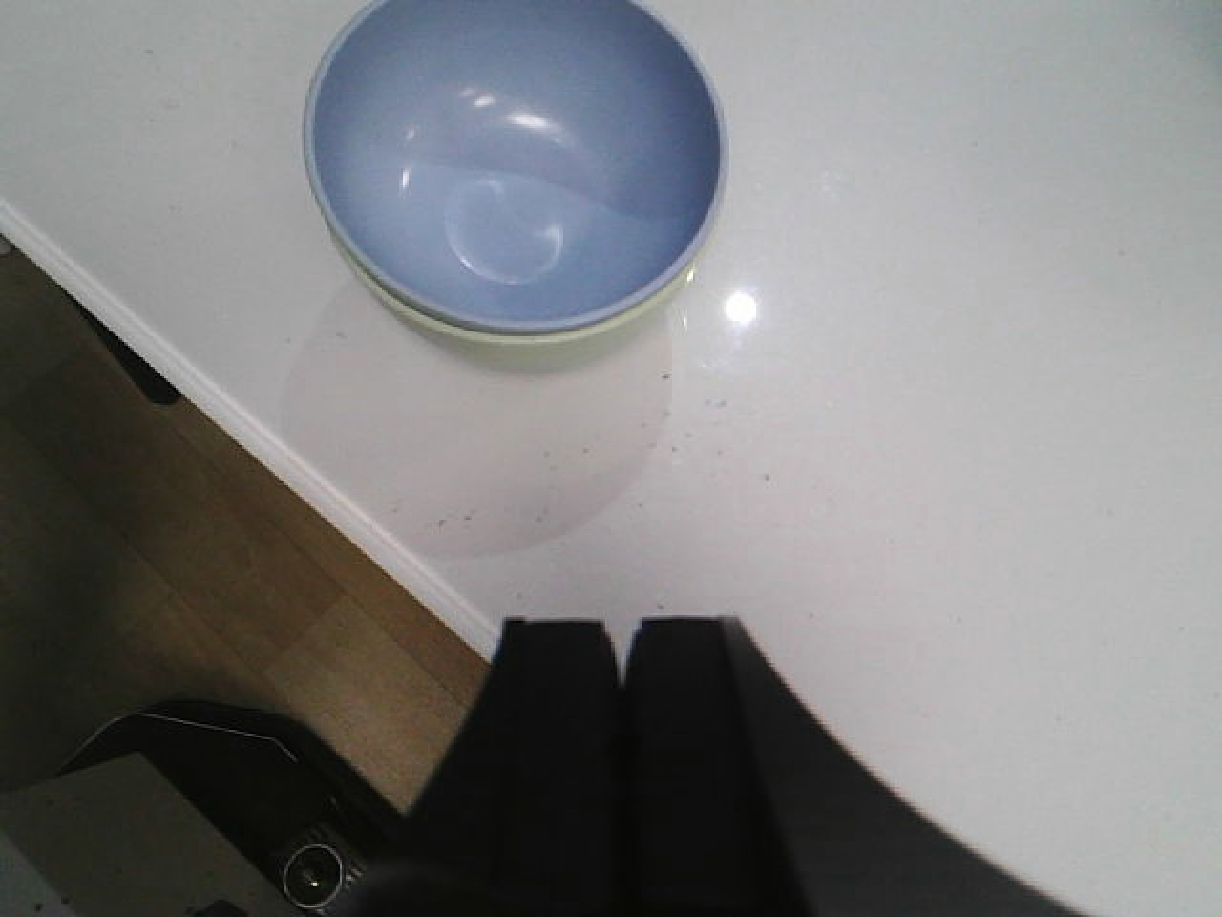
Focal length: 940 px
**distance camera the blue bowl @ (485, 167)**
~358 mm

